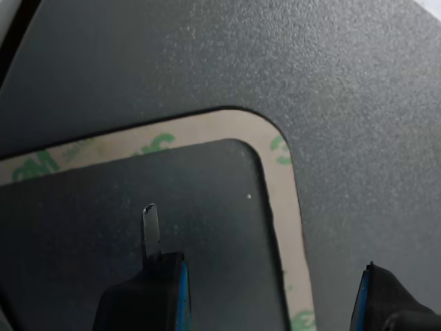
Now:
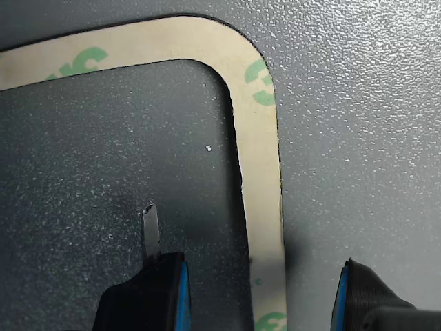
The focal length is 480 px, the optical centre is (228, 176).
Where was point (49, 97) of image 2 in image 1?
[133, 168]
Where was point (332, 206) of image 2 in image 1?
[339, 229]
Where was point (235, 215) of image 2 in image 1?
[271, 241]
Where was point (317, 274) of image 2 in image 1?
[334, 280]
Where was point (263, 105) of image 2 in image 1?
[284, 164]
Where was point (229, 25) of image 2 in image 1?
[256, 112]
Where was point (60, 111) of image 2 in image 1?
[142, 177]
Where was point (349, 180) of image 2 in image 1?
[349, 210]
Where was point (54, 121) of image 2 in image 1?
[138, 184]
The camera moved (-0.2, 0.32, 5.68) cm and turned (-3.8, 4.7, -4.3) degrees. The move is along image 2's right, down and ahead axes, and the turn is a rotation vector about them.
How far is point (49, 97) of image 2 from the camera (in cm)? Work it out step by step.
In image 1: (133, 168)
Lens distortion: too large to triangulate
Depth ≈ 11.7 cm
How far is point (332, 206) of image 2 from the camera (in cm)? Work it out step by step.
In image 1: (339, 229)
Lens distortion: small
With the camera's turn undone = (339, 229) rotated by (3.8, -4.7, 4.3) degrees = (295, 203)
Disparity in x = 295 − 332 = -37 px
Pixels from centre = 295 − 228 = 67 px
Depth = (focal length × move right − pixels from centre × move ahead) / disparity = (480 × (-0.2) − 67 × 5.68) / (-37) = (-96 − 380.56) / (-37) = -476.56 / (-37) = 12.9 cm
